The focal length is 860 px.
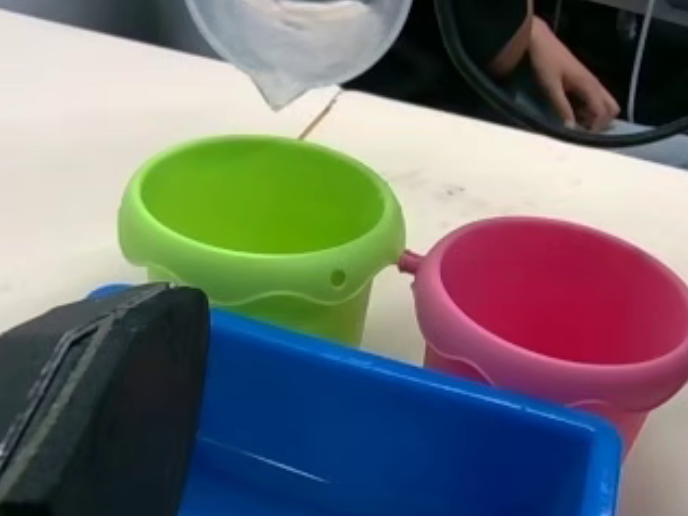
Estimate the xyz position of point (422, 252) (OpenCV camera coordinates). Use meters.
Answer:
(0.039, -0.002, 0.429)

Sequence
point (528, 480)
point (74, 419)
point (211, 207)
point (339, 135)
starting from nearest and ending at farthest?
point (74, 419) < point (528, 480) < point (211, 207) < point (339, 135)

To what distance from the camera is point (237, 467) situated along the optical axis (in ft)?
0.978

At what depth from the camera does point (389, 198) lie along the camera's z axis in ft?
1.071

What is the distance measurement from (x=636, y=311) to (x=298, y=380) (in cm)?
13.3

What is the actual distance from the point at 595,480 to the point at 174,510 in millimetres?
165

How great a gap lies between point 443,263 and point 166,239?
97mm

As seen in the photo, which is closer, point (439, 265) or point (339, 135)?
point (439, 265)

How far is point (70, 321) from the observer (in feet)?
0.251

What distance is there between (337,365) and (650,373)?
99mm

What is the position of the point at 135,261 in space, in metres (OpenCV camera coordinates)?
(-0.073, 0.002, 0.311)

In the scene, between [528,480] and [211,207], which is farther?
[211,207]

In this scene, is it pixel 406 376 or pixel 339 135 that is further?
pixel 339 135

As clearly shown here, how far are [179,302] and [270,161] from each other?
264mm

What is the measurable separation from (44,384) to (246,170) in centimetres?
28.8

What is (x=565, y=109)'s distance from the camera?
2.900 feet

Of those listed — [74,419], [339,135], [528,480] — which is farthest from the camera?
[339,135]

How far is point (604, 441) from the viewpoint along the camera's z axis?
239 millimetres

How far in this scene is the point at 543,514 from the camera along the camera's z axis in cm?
26.0

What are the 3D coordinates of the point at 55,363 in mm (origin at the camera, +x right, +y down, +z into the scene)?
(-23, 9, 70)

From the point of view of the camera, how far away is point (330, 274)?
29.7cm

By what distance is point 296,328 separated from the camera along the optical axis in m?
0.302

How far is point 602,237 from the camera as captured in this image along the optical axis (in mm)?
315
